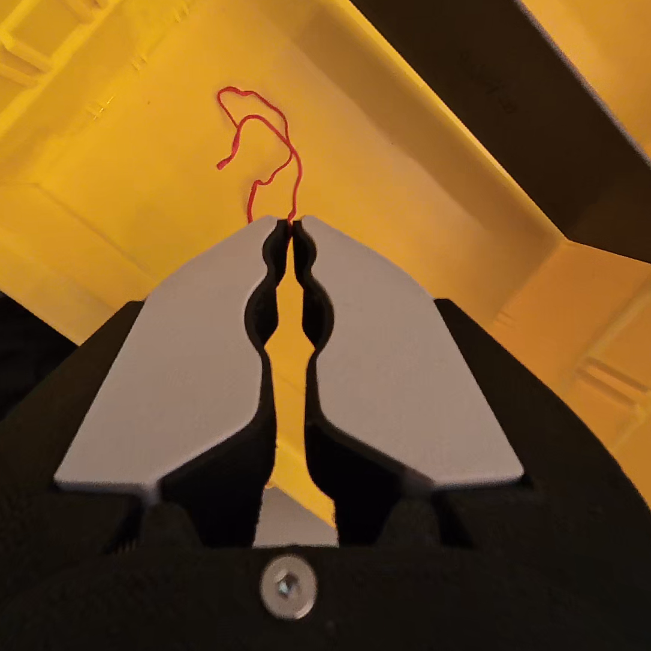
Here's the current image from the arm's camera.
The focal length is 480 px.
1. Between pixel (500,323) and pixel (126,283), which is nearer the lens? Tell me briefly.
Pixel (126,283), I think.
2. Which of these is closer to the viewer: pixel (380,469) or pixel (527,189)? Tell me briefly.
Pretty sure it's pixel (380,469).
3. Looking from the camera, how much further away is pixel (611,9) than pixel (439,460)? Tell me briefly.
Close to 122 millimeters.
4. Pixel (500,323) and pixel (527,189): distance? Tell me briefly.
Close to 60 millimeters.
5. From the camera, how far is pixel (568,254)? Tell me briefly.
Maybe 216 millimeters.
6. How distant is pixel (380,469) from pixel (439,460)? Tell me briefly.
That's roughly 8 millimeters.
